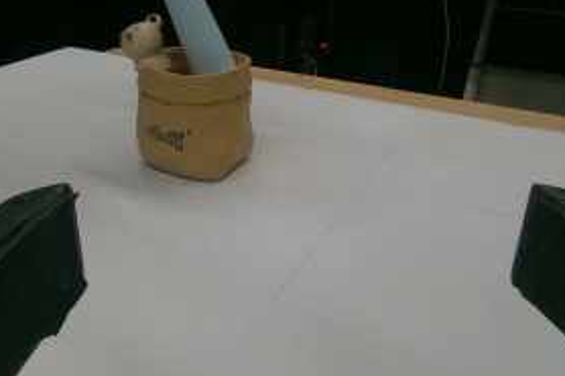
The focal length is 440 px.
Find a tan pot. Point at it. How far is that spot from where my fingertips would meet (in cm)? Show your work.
Where the fingertips would meet: pixel (294, 212), depth ≈ 11.2 cm
Tan pot: pixel (196, 135), depth ≈ 29.0 cm
Forward = object depth - fingertip depth = 29.0 - 11.2 = 17.8 cm
Right of the fingertips ≈ -5.0 cm
Down from the fingertips ≈ -4.0 cm
Straight-line distance = √(forward² + right² + down²) = √(17.8² + (-5.0)² + (-4.0)²) = 18.9 cm
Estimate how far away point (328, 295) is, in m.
0.215
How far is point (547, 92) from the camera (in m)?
1.466
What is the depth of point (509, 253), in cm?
23.7
